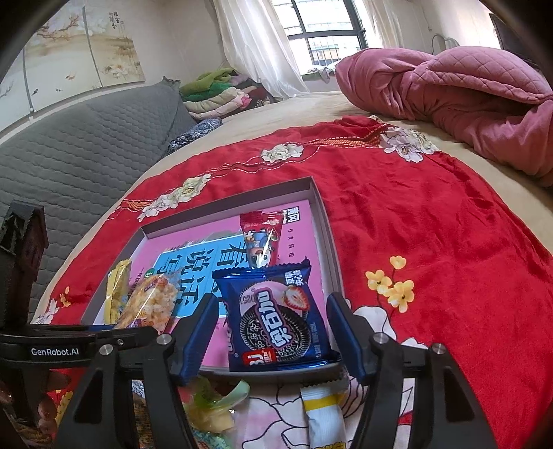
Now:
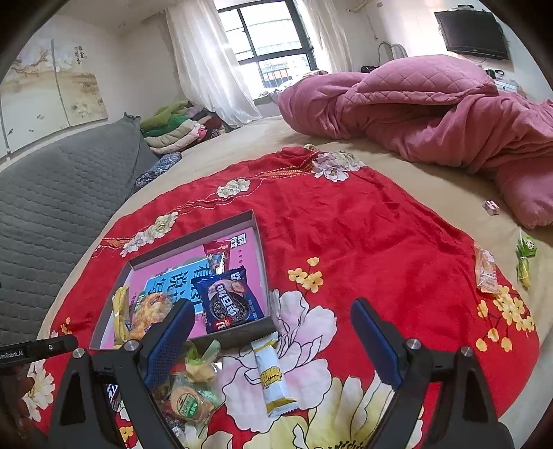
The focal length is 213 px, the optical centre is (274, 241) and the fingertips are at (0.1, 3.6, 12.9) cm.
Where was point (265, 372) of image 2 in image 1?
[322, 447]
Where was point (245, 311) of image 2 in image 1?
[303, 341]
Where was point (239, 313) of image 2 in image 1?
[291, 343]
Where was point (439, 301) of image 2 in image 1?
[531, 342]
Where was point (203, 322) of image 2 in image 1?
[225, 338]
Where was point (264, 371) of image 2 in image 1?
[321, 445]
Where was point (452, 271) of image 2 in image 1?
[546, 304]
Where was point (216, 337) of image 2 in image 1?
[245, 377]
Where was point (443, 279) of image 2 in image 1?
[537, 313]
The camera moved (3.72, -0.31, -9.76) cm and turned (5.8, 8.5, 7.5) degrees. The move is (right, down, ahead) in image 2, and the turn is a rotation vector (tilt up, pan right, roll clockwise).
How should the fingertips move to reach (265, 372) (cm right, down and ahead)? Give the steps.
In image 1: (322, 447)
Lens distortion: too large to triangulate
Estimated depth: about 15.9 cm
Right of the camera: about -0.7 cm
Down from the camera: about 11.3 cm
Offset = (right, down, depth) - fingertips = (-0.7, 11.3, 15.9) - (0.1, 3.6, 12.9) = (-0.8, 7.7, 3.0) cm
Between the fingers? no
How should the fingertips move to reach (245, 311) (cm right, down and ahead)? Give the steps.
In image 1: (303, 341)
Lens distortion: small
With the camera's turn undone = (303, 341) rotated by (-5.8, -8.5, -7.5) degrees = (287, 364)
Shift in y = 364 - 311 = 53 px
Pixels from centre = 364 - 241 = 123 px
Depth = (focal length * move down - pixels from centre * move ahead) / shift = (213 * (-0.31) - 123 * (-9.76)) / 53 = (-66.03 - (-1200.48)) / 53 = 1134.45 / 53 = 21.4 cm
Right of the camera: about -2.9 cm
Down from the camera: about 7.3 cm
Offset = (right, down, depth) - fingertips = (-2.9, 7.3, 21.4) - (0.1, 3.6, 12.9) = (-3.0, 3.7, 8.5) cm
Between the fingers? no
